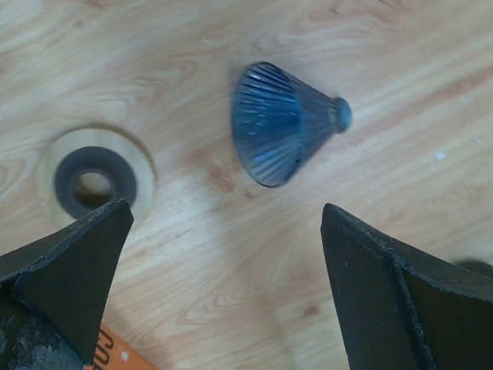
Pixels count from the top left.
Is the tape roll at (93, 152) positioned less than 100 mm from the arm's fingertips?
No
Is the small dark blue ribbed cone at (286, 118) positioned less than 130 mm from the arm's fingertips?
No
